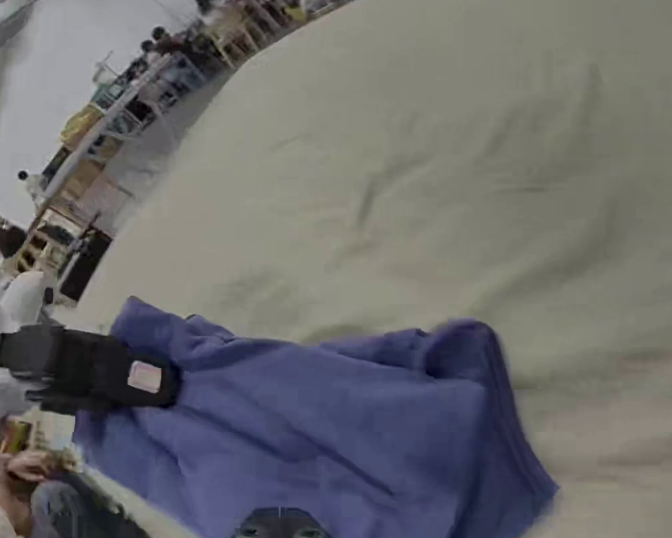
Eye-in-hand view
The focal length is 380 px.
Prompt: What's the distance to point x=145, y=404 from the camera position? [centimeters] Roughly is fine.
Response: 23 cm.

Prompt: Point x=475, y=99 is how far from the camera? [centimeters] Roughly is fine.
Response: 40 cm.

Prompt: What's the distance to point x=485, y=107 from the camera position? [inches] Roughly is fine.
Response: 15 in.

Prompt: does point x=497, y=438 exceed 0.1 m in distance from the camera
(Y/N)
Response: Y.

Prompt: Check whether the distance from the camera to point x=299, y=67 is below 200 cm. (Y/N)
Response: Y.

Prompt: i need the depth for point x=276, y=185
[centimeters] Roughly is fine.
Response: 53 cm.

